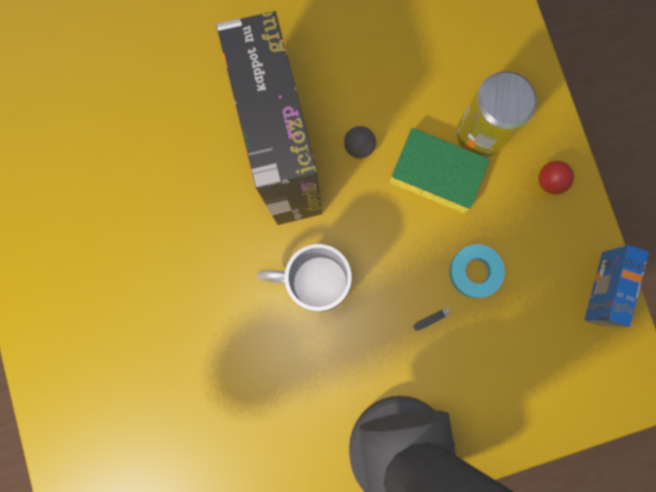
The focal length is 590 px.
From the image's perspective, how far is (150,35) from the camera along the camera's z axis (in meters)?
0.777

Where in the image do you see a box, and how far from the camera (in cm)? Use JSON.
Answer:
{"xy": [616, 287], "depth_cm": 66.1}

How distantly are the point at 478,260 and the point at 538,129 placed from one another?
0.192m

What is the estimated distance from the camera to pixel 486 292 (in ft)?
2.328

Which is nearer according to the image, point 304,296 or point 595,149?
point 304,296

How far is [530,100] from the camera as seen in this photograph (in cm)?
63.4

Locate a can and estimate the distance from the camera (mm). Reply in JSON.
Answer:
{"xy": [496, 113], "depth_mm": 632}

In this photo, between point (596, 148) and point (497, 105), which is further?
point (596, 148)

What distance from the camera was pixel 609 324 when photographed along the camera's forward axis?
0.686m

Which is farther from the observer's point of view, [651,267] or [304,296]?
[651,267]

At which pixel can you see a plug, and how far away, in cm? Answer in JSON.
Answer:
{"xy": [430, 319], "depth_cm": 71.9}

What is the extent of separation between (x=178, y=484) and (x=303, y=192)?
38.3 cm

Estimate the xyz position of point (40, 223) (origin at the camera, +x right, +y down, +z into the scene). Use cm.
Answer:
(-35.4, -2.8, 74.6)

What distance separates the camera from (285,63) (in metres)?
0.551

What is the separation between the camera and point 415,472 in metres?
0.480

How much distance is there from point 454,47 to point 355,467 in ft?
1.780

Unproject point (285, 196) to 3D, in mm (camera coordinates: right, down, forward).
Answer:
(-43, -50, 598)

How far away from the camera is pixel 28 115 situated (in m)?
0.764

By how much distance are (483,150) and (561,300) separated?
8.36 inches

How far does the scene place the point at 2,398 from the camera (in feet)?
4.850

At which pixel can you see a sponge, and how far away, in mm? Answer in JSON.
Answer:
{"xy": [439, 171], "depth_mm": 714}
